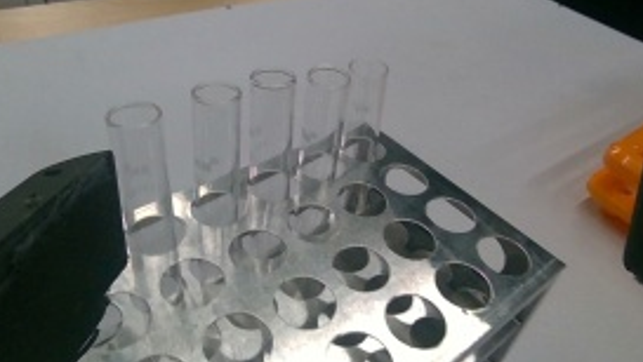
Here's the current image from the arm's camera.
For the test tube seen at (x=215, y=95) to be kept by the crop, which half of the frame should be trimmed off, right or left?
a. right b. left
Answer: a
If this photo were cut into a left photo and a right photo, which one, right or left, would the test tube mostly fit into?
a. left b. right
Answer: a
